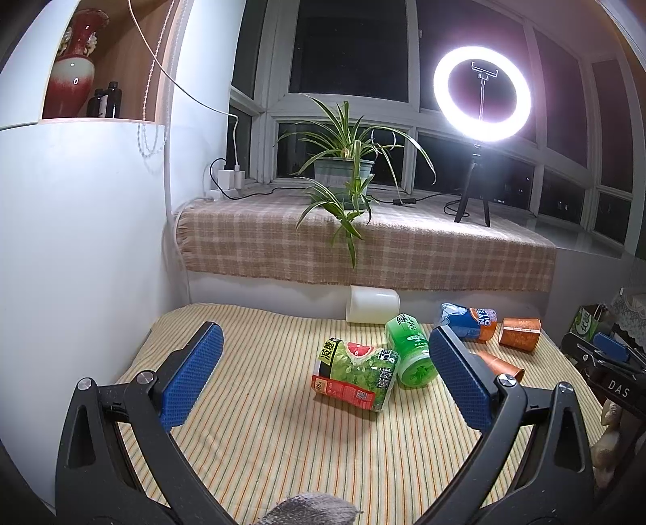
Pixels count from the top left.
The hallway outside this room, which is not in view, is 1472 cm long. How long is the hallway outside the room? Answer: 1472 cm
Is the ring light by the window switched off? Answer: No, it's lit.
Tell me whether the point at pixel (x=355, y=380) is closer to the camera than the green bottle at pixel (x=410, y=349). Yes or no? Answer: Yes
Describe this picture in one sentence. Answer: Robot grippers with blue pads reach over a striped cloth holding a green bottle, a green and red package, cups and a blue packet, with a potted plant and a lit ring light on a window ledge behind.
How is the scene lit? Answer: Brightly, by artificial light, with dark windows behind.
